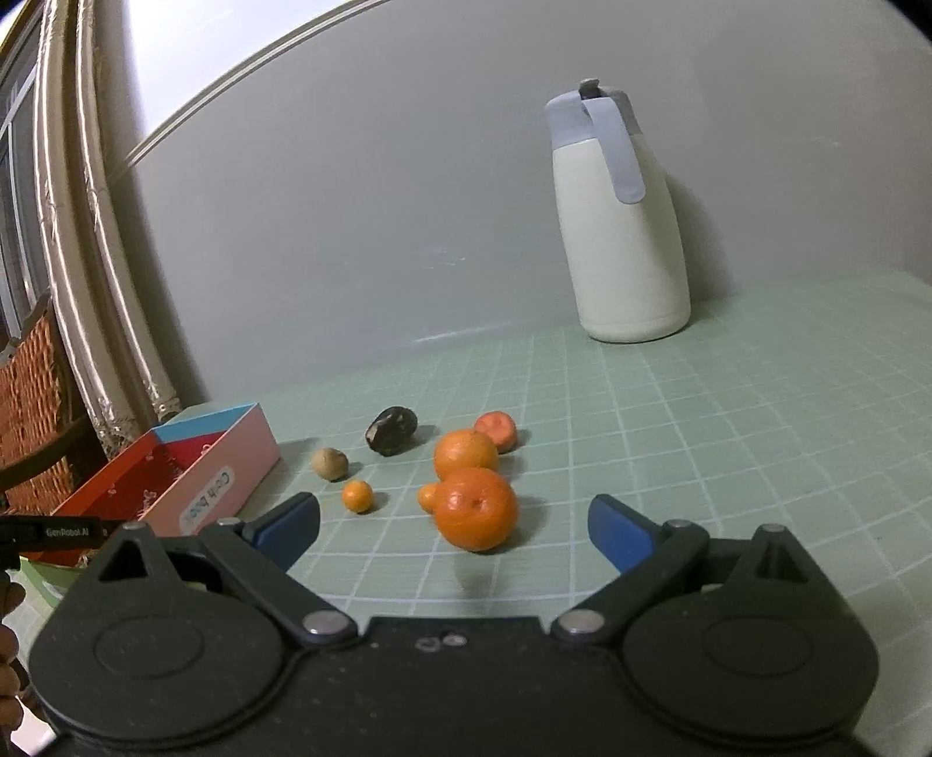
Query: If the arm swaps the places of the white thermos jug and the brown nut at column 329, row 463, which way does the brown nut at column 329, row 463 travel in the image, left or right? Format: JSON
Result: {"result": "right"}
Query: To get the large orange at column 477, row 508 sharp after focusing on the white thermos jug, would the focus have to move closer in? Format: JSON
Result: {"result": "yes"}
Query: If someone named the wrong side of the large orange at column 477, row 508 for the white thermos jug from the camera's view, which side would a correction say: right or left? Format: JSON
Result: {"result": "right"}
Query: Suppose the picture is spun 180°: on which side of the brown nut at column 329, row 463 does the large orange at column 477, row 508 land, left or right? Format: JSON
Result: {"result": "left"}
Query: On a crowded shelf, which would be easier to squeeze into a gap, the dark fruit at column 391, row 430 or the white thermos jug? Format: JSON
Result: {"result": "the dark fruit"}
Query: Would a stick that only spans the distance from the camera to the large orange at column 477, row 508 be long enough to touch the dark fruit at column 391, row 430 from the camera? Format: JSON
Result: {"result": "no"}
